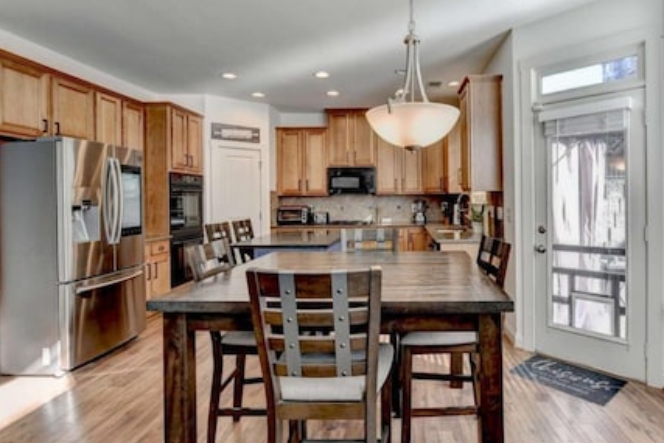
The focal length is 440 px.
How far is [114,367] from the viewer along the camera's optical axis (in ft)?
11.8

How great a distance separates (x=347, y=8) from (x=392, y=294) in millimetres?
2273

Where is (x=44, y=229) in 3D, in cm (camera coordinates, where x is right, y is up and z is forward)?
(-198, -4, 342)

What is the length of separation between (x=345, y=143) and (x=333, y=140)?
19 cm

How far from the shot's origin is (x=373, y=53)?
13.1ft

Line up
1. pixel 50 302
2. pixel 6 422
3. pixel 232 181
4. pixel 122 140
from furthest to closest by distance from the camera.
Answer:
pixel 232 181, pixel 122 140, pixel 50 302, pixel 6 422

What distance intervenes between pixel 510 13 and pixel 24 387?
4.27 m

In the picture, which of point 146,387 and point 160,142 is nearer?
point 146,387

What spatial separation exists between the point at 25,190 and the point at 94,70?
6.13 ft

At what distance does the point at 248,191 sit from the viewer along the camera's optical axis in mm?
6059

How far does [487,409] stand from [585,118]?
7.48 feet

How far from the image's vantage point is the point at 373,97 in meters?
5.74

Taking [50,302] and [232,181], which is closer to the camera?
[50,302]

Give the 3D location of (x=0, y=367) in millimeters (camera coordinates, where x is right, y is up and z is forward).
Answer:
(-2298, -1021, 3538)

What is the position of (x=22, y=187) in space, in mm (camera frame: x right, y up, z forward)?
(-2139, 256, 3432)

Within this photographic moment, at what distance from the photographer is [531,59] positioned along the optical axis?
3.16 metres

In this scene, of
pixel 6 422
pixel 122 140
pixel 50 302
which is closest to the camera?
pixel 6 422

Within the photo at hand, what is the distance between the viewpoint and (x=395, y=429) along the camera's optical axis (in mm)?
2385

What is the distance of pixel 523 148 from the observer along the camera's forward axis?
326 centimetres

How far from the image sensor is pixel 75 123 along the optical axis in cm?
402

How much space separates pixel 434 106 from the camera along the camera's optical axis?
6.86 feet

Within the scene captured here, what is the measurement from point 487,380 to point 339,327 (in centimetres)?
61

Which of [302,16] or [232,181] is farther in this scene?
[232,181]
